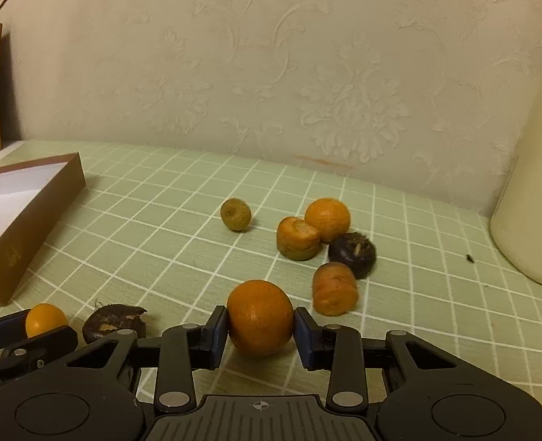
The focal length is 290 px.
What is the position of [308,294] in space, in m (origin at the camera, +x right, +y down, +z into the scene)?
(0.027, 0.053, 0.207)

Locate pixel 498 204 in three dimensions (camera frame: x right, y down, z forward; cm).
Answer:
(28.1, -2.6, 28.6)

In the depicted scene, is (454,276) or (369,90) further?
(369,90)

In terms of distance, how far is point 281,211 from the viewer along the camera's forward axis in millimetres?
293

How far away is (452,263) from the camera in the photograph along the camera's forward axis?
242mm

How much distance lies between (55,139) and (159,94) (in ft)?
0.93

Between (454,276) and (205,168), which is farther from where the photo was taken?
(205,168)

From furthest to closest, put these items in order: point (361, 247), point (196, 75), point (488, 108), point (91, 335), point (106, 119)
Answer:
point (106, 119) → point (196, 75) → point (488, 108) → point (361, 247) → point (91, 335)

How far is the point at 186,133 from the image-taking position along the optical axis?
1.425 ft

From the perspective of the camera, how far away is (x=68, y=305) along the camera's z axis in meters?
0.18

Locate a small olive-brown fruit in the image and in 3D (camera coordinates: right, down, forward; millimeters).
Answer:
(236, 215), at (-30, -5, 251)

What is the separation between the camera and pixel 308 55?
1.065 feet

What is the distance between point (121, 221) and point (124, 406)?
0.830 ft

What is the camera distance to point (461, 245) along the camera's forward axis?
0.877ft

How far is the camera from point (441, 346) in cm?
16.9

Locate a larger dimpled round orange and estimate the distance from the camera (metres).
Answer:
(260,316), 0.126 metres

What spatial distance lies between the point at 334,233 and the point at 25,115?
77.7cm

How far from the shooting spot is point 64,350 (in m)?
0.12

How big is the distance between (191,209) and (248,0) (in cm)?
27.8
